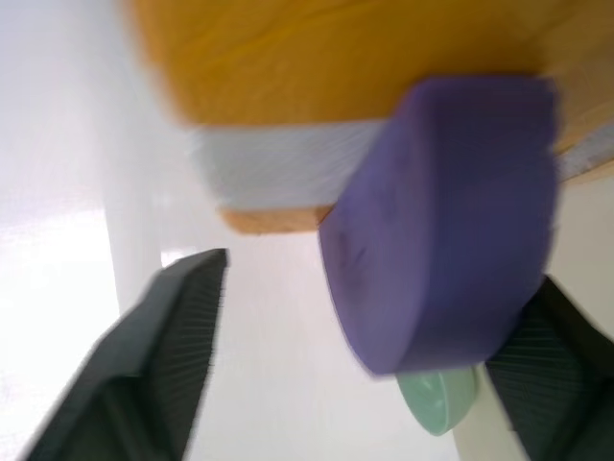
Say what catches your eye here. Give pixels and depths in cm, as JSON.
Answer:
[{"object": "purple plate", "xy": [445, 220], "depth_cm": 5.9}]

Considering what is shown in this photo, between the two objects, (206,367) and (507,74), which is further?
(206,367)

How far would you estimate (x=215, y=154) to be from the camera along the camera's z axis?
0.236 ft

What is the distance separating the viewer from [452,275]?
6.2 centimetres

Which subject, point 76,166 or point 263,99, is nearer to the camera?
point 263,99

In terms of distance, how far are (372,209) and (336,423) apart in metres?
0.507

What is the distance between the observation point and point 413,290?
2.58 inches

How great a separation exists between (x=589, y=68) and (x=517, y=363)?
56 mm

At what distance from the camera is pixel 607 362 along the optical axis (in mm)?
61

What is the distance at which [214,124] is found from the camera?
2.61 inches

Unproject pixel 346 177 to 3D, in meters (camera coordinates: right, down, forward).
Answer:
(0.009, -0.012, 0.082)

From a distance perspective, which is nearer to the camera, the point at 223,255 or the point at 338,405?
the point at 223,255

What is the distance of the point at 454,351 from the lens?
0.072 meters

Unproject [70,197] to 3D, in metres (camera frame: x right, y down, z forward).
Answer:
(-0.311, -0.046, 0.496)

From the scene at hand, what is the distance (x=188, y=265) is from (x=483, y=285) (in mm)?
60

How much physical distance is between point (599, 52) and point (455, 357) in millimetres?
59

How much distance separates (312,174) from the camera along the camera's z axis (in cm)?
7.9

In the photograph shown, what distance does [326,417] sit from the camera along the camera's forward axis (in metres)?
0.509
